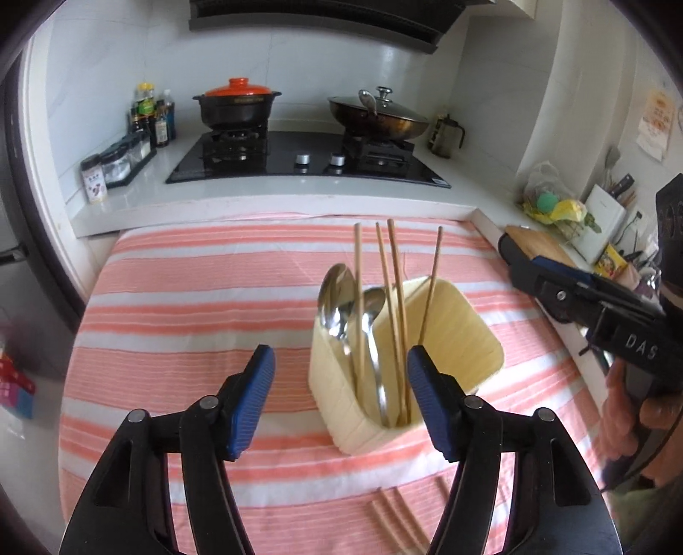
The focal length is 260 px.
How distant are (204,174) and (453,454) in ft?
2.119

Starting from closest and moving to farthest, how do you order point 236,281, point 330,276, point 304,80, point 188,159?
point 330,276
point 236,281
point 188,159
point 304,80

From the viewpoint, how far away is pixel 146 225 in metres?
0.438

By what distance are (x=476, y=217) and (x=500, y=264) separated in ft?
0.506

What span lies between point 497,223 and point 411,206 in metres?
0.244

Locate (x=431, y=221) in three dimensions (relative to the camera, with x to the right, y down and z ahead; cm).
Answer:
(23.0, -15.2, 61.6)

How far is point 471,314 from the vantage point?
0.251 m

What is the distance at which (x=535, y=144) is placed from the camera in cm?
60.1

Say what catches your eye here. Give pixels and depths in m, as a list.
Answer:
- counter (273,197): 0.489 m
- striped cloth (192,299): 0.348 m

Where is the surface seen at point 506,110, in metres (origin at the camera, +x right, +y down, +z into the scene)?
(0.589, -0.607, 0.643)

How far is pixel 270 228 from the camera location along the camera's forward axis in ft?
1.625

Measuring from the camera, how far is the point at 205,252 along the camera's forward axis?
1.378 feet

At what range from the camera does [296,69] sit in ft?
2.371

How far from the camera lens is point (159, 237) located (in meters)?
0.426

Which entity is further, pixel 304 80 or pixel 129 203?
pixel 304 80

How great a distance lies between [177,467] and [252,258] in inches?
13.29

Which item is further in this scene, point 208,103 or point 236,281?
point 208,103

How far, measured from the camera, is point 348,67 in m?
0.753
